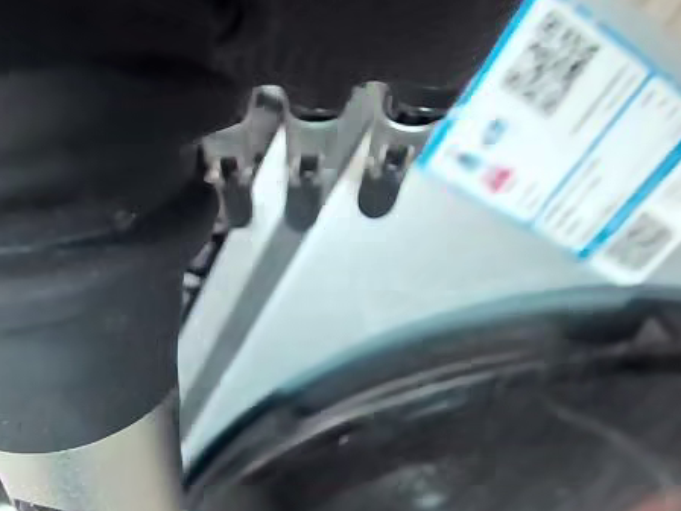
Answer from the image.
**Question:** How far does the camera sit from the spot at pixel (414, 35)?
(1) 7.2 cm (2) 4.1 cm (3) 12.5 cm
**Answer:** (1) 7.2 cm

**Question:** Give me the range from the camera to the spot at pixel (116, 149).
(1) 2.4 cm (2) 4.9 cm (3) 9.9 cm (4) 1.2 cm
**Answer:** (2) 4.9 cm

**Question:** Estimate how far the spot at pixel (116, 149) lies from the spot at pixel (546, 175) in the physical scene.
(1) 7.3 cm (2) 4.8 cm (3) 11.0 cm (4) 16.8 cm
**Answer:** (4) 16.8 cm

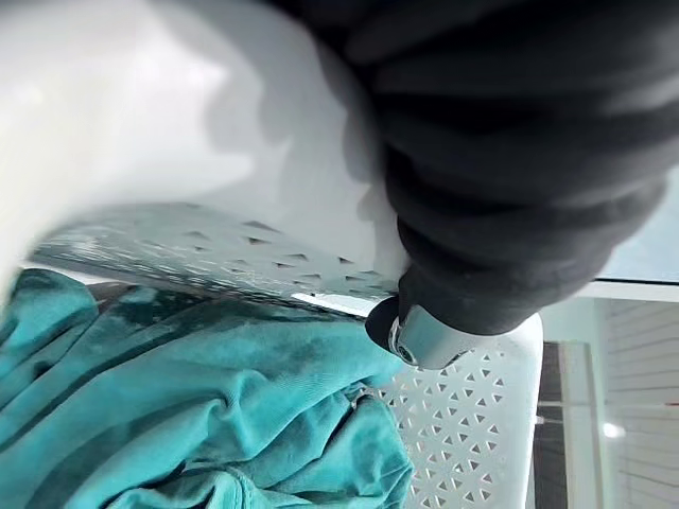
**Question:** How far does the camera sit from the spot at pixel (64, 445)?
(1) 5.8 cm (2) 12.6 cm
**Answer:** (2) 12.6 cm

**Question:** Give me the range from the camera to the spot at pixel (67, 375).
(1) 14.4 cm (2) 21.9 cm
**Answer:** (1) 14.4 cm

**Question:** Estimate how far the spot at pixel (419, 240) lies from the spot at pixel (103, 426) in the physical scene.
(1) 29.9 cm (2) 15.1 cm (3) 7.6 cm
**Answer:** (2) 15.1 cm

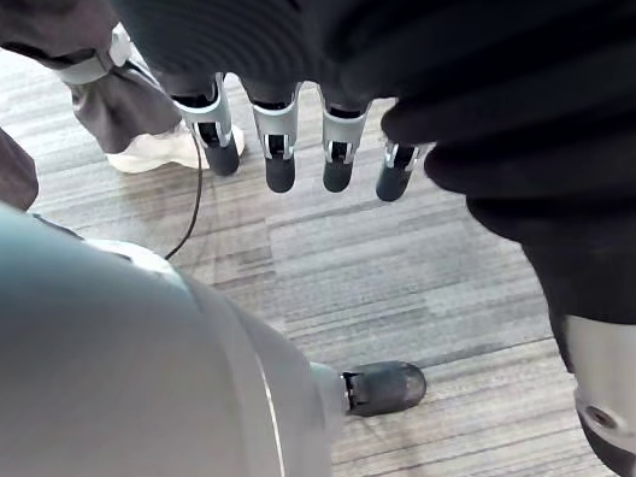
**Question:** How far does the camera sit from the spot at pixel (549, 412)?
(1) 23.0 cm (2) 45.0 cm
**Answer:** (2) 45.0 cm

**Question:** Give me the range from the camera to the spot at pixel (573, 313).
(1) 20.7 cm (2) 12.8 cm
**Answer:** (2) 12.8 cm

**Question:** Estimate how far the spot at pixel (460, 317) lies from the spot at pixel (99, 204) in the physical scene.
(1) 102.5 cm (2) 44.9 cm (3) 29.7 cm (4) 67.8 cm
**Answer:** (4) 67.8 cm

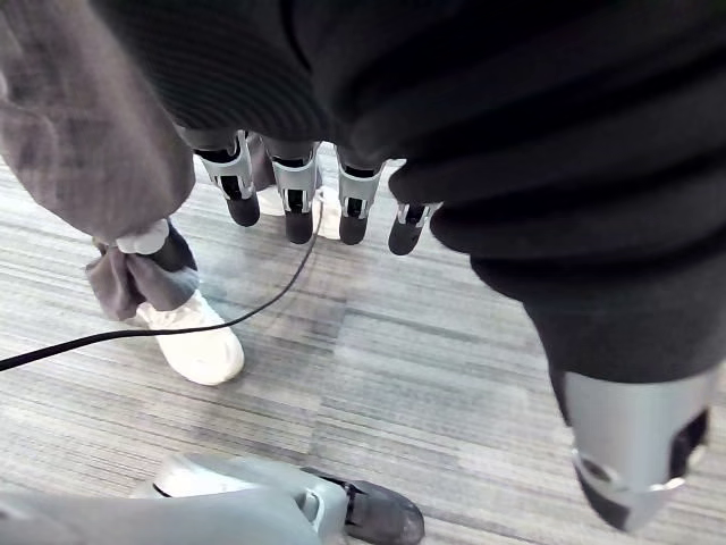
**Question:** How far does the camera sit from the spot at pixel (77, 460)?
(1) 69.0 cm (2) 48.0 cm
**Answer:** (2) 48.0 cm

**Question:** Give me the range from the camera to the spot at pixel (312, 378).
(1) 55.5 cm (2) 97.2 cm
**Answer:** (1) 55.5 cm

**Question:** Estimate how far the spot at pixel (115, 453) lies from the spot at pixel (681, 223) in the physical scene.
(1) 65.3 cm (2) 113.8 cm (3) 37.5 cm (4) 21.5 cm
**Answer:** (1) 65.3 cm

